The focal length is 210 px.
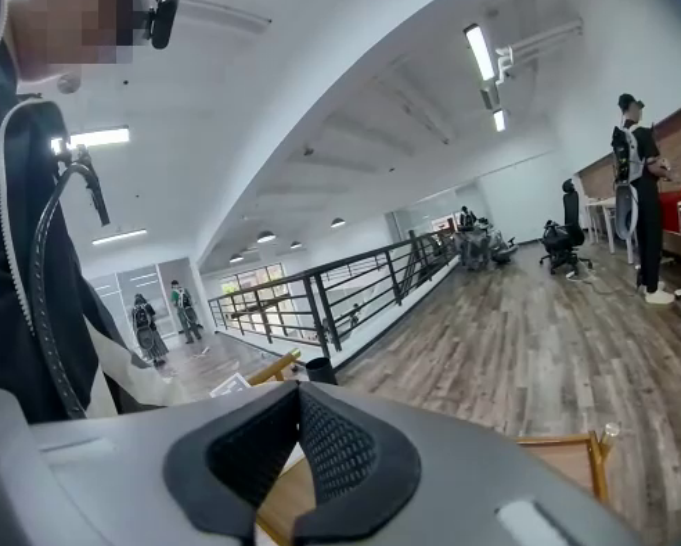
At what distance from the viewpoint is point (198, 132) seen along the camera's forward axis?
236.7 cm

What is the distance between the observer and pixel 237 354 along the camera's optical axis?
3009mm

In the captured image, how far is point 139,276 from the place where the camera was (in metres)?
3.724

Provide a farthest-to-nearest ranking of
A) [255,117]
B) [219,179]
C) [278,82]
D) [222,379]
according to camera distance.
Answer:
[219,179] > [222,379] > [255,117] > [278,82]

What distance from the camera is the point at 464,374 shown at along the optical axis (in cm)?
134.4

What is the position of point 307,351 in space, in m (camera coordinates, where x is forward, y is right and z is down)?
(2.264, -0.352, 0.892)

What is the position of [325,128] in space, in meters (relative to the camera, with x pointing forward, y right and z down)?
(3.549, -0.190, -2.763)

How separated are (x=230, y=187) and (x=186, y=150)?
4.351 ft

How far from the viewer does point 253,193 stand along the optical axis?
2.375 metres

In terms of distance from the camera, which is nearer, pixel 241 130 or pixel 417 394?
pixel 417 394

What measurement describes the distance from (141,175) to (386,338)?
4.841m

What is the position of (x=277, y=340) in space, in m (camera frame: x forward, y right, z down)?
(2.919, -0.918, 1.009)

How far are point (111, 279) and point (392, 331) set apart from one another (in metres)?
6.182

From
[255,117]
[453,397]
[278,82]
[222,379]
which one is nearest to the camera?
[453,397]

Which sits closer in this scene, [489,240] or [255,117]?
[255,117]

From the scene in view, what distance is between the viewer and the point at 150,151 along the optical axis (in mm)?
2193

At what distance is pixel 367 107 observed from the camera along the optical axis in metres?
3.213

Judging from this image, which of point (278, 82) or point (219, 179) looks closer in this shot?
point (278, 82)

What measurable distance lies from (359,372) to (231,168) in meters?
2.935

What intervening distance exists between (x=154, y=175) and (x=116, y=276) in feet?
9.321

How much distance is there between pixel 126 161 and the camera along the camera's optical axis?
206.1cm

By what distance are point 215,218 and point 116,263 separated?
129.62 inches

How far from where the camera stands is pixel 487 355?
57.59 inches
